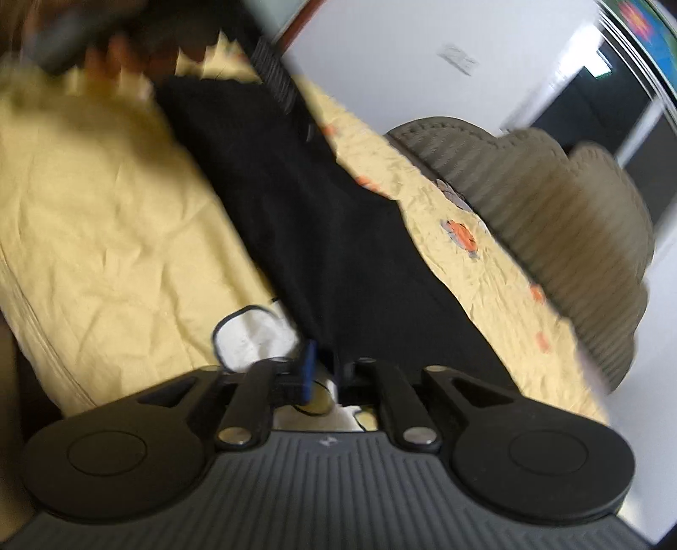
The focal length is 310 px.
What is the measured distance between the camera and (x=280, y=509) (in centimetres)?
3.8

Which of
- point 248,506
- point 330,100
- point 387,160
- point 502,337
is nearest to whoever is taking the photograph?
point 248,506

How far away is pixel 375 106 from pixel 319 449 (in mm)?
1525

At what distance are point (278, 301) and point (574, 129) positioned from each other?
168.2cm

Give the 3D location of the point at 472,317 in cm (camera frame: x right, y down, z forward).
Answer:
(14.6, 4.8, 29.8)

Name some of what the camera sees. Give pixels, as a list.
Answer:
- pants (330, 237)
- ribbed waistband (277, 81)

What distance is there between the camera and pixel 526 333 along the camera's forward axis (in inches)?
15.55

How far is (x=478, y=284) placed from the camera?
1.277 ft

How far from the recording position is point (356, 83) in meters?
1.31

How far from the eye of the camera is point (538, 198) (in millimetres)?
1190

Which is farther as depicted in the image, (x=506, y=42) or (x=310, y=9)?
(x=310, y=9)

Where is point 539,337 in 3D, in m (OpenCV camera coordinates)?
(0.350, 0.111, 0.434)

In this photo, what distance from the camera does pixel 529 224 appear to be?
1.25 meters

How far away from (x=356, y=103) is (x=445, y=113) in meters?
0.43

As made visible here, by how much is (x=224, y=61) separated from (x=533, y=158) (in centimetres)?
131.6

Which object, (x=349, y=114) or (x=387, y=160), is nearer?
(x=387, y=160)

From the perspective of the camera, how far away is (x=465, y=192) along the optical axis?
130.9cm

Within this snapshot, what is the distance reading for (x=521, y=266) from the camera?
132.7 centimetres
